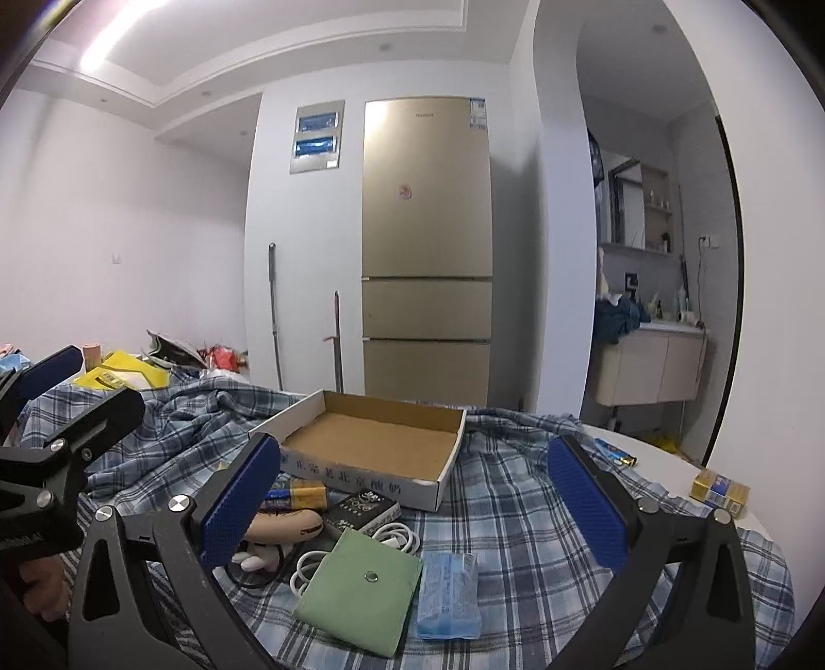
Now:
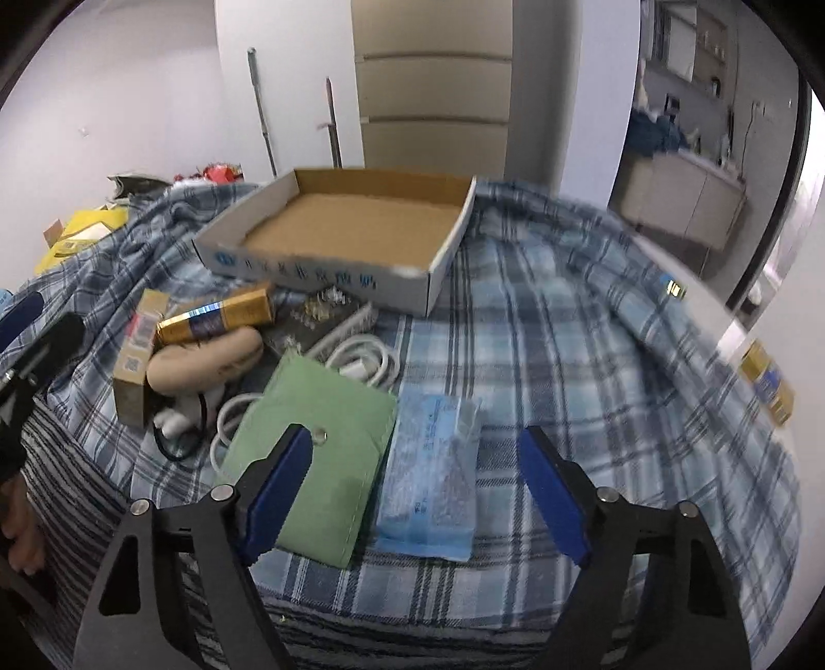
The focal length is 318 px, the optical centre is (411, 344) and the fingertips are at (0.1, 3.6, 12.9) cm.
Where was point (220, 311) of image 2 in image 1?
[291, 496]
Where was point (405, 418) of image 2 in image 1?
[430, 565]
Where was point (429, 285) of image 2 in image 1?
[438, 491]
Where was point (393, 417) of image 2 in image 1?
[419, 569]
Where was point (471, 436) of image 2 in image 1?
[472, 576]
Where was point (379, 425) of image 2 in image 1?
[410, 574]
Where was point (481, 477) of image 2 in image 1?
[481, 601]
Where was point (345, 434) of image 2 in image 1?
[389, 577]
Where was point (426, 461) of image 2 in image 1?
[446, 586]
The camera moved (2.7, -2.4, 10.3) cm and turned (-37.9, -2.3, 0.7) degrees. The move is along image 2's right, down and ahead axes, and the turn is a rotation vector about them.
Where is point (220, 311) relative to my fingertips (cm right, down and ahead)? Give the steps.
In image 1: (291, 496)
Lens distortion: too large to triangulate
Depth ≈ 17.6 cm
Right of the camera ≈ -12.2 cm
Down from the camera ≈ -2.1 cm
From the fingertips = (right, down, depth) - fingertips = (-12.2, -2.1, 17.6) - (0.1, 3.6, 12.9) = (-12.3, -5.7, 4.7) cm
If I closed now, would that point be between the fingertips? no
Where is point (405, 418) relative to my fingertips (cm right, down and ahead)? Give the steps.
In image 1: (430, 565)
Lens distortion: too large to triangulate
Depth ≈ 14.4 cm
Right of the camera = (x - centre x) * depth / focal length = (405 - 411) * 14.4 / 318 = -0.3 cm
Down from the camera = (y - centre y) * depth / focal length = (418 - 344) * 14.4 / 318 = 3.4 cm
From the fingertips = (right, down, depth) - fingertips = (-0.3, 3.4, 14.4) - (0.1, 3.6, 12.9) = (-0.4, -0.2, 1.5) cm
If I closed now, would that point be between the fingertips? maybe
